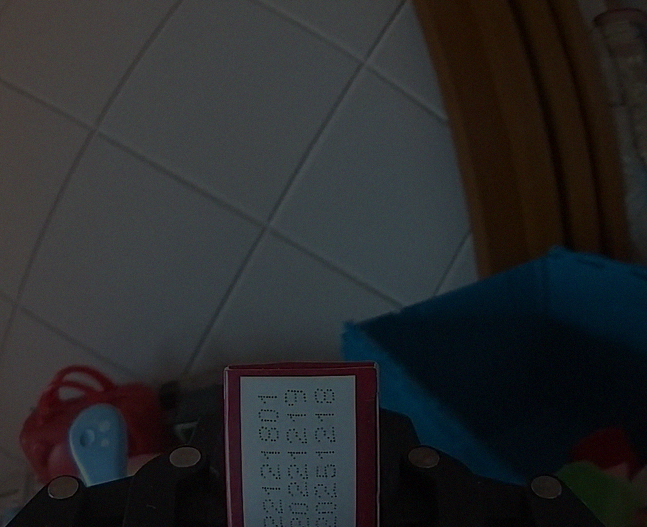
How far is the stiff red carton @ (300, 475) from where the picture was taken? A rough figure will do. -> 7 centimetres
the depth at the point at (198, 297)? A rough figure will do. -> 83 centimetres
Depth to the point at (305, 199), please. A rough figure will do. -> 85 centimetres
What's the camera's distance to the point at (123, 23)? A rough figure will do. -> 70 centimetres
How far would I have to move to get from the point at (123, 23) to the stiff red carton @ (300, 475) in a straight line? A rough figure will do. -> 94 centimetres
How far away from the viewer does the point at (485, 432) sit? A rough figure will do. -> 64 centimetres
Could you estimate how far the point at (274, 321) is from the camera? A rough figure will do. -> 87 centimetres
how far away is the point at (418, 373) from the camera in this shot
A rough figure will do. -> 59 centimetres
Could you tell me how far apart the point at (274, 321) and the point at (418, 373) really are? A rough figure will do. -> 37 centimetres
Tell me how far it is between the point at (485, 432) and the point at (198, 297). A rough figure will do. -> 62 centimetres
